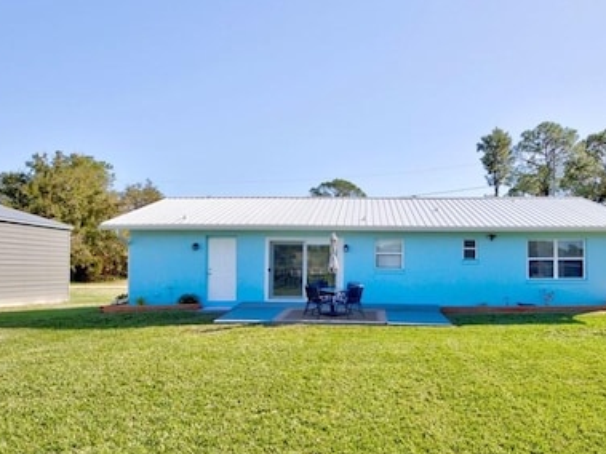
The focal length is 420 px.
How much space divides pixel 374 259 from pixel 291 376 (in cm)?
711

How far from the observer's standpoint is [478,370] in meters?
5.61

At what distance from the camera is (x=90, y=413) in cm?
466

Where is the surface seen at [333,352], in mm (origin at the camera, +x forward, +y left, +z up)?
(6875, -543, -2116)

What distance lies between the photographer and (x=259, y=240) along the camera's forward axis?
12.8m

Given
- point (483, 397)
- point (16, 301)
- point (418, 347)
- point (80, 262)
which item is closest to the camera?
point (483, 397)

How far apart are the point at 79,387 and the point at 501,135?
37.2 meters

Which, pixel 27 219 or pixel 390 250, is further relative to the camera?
pixel 27 219

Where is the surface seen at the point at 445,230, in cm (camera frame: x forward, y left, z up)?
(1169, -414, -14)

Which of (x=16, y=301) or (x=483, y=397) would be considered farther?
(x=16, y=301)

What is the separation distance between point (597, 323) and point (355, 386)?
24.1ft

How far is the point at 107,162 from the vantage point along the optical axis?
1431 inches

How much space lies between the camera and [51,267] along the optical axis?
17.7 m

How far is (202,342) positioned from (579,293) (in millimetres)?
10518

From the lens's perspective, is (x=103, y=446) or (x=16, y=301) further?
(x=16, y=301)

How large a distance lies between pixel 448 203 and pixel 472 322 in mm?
6137

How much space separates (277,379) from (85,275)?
94.9 ft

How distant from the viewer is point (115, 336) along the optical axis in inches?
347

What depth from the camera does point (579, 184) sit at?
31.3 metres

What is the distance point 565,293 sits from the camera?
1135cm

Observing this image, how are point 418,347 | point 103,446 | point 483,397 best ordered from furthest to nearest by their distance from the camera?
1. point 418,347
2. point 483,397
3. point 103,446

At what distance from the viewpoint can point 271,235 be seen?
42.2 feet

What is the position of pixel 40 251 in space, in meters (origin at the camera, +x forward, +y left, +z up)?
(17.28, 9.60, -1.06)
